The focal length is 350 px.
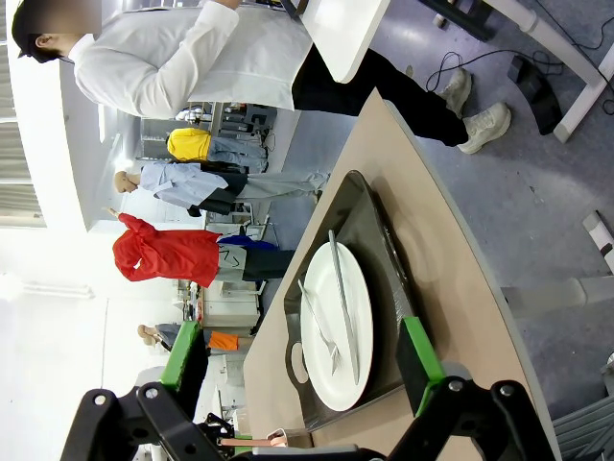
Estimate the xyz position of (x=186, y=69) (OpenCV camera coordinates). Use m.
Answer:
(-0.290, -0.399, 0.730)

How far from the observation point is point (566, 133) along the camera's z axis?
86.1 cm

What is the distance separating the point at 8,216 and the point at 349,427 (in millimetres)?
5793

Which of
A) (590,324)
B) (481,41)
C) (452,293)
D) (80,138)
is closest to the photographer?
(452,293)

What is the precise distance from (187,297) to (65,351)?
7.341 ft

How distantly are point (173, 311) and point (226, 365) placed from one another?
1.424 metres

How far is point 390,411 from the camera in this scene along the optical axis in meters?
0.389

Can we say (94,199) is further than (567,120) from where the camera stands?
Yes

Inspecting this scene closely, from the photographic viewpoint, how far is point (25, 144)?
2.723 m

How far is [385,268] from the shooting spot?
0.422 m

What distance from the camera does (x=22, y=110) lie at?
94.07 inches

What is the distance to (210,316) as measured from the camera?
172.69 inches

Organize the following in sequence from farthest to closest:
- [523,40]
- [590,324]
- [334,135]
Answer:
[334,135], [523,40], [590,324]

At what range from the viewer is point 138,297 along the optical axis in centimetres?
543.2

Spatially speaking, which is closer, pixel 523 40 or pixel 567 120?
pixel 567 120

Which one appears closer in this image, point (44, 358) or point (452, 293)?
point (452, 293)

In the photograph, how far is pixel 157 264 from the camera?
2.597 metres

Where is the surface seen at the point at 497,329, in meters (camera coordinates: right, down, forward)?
(0.161, 0.079, 0.258)

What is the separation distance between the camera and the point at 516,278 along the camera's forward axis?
3.552 ft

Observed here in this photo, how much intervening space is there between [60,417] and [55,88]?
4.336 m

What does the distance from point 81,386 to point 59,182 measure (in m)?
2.995

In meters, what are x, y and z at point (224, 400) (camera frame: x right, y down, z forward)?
(-1.241, 2.456, 4.698)

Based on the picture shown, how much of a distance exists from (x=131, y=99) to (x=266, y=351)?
0.777 m
